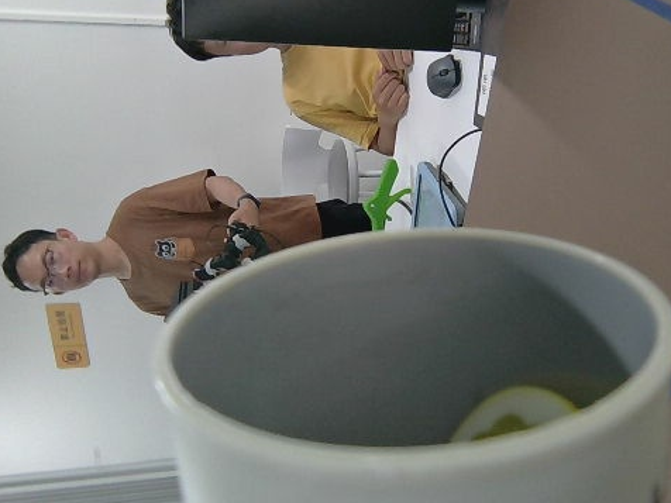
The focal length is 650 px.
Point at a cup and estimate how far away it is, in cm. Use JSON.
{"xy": [320, 372], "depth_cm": 14.6}
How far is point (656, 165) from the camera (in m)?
0.480
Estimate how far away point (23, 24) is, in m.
2.374
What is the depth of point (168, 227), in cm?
203.6
